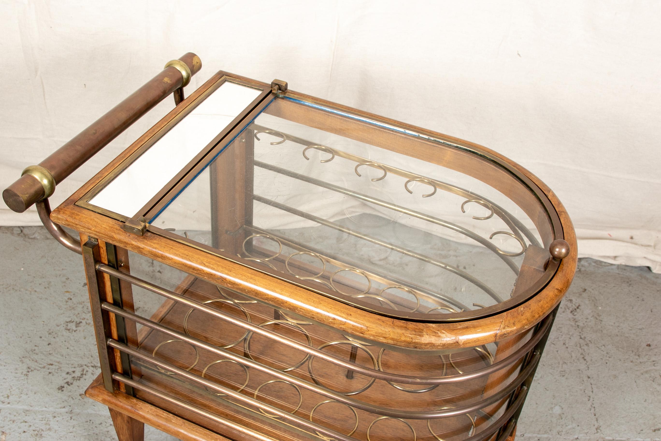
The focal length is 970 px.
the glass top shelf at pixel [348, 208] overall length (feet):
2.2
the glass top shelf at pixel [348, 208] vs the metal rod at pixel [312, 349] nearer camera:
metal rod
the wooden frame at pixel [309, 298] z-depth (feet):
4.0
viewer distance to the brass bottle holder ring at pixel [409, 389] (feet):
4.6
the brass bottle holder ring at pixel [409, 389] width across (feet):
0.3
